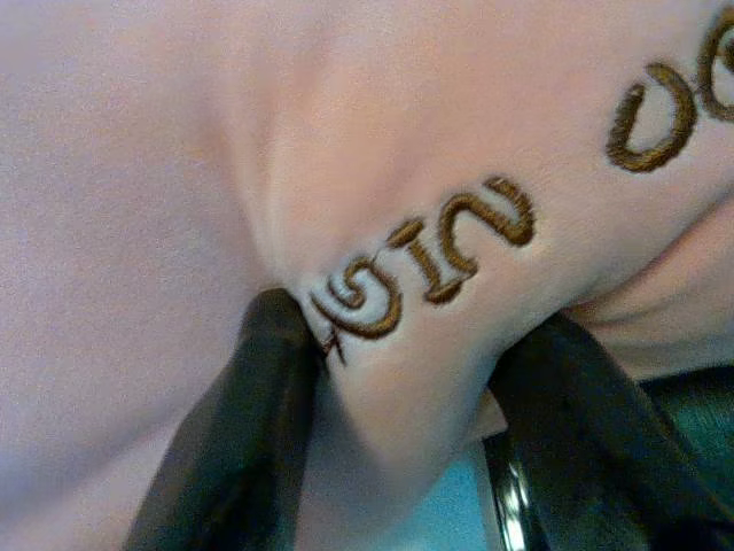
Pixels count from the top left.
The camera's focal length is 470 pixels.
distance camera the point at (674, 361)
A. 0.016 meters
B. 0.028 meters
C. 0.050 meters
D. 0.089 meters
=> D.
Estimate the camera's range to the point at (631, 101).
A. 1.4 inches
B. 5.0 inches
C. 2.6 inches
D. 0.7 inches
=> C.
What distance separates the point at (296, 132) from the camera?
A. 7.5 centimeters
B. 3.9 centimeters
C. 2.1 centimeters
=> A.
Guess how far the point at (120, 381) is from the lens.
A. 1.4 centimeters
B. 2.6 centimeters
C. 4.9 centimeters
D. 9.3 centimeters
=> D.
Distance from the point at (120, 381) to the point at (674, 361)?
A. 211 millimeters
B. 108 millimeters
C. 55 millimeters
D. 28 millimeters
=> B.
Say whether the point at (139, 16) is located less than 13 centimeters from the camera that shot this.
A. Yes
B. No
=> A.
